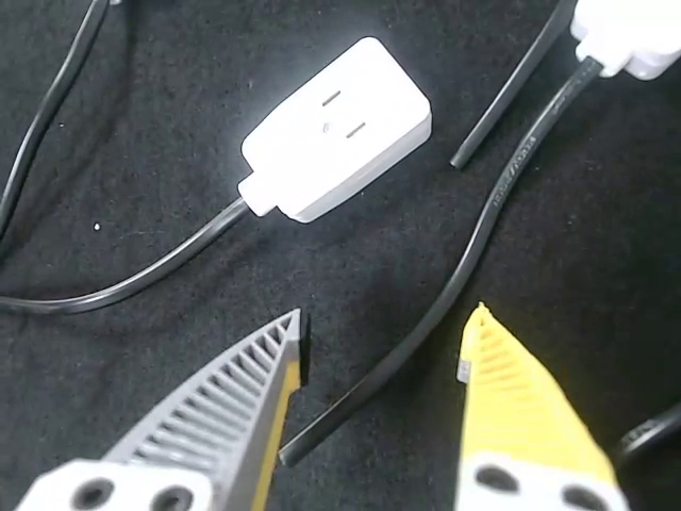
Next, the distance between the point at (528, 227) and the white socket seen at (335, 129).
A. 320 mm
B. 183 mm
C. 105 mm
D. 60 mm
D
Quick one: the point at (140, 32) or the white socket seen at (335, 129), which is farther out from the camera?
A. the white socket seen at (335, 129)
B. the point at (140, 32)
B
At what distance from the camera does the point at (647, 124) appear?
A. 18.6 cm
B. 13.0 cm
B
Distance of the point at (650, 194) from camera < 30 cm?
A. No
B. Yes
B
